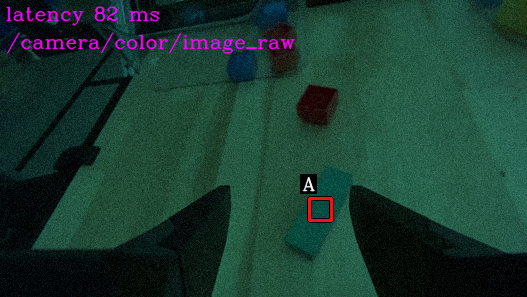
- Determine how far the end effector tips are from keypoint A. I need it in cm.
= 10.3
